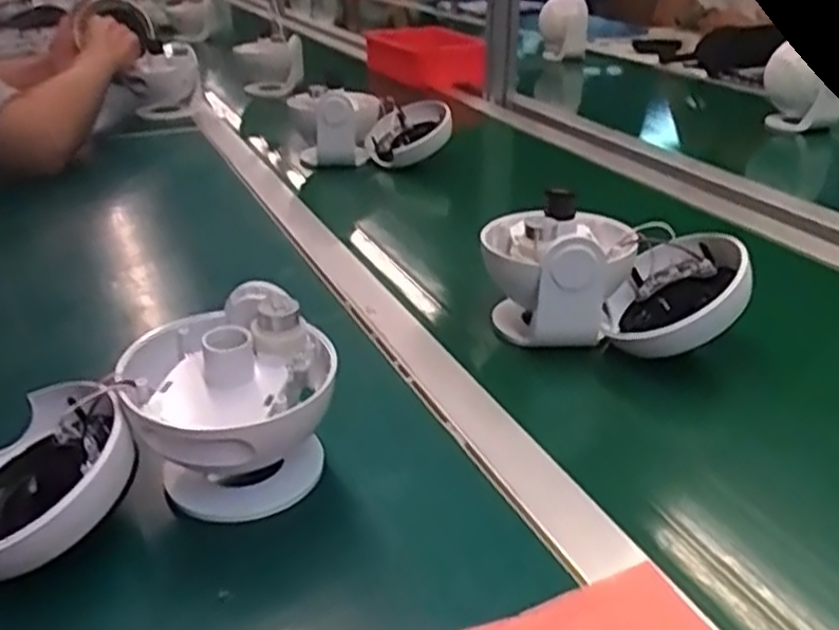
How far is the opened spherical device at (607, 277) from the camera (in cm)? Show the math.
Edges: (482, 260), (753, 284)
Actual size ≈ 20.6 cm
Apparent size = √((753 − 482)² + (284 − 260)²) = 272 px
Focal length ≈ 800 px
Distance from the camera = focal length × actual size / apparent size = 800 × 20.6 / 272 = 60.6 cm
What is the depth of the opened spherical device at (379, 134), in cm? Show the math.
Edges: (292, 111), (452, 115)
Actual size ≈ 20.3 cm
Apparent size = √((452 − 292)² + (115 − 111)²) = 160 px
Distance from the camera = focal length × actual size / apparent size = 800 × 20.3 / 160 = 101.5 cm
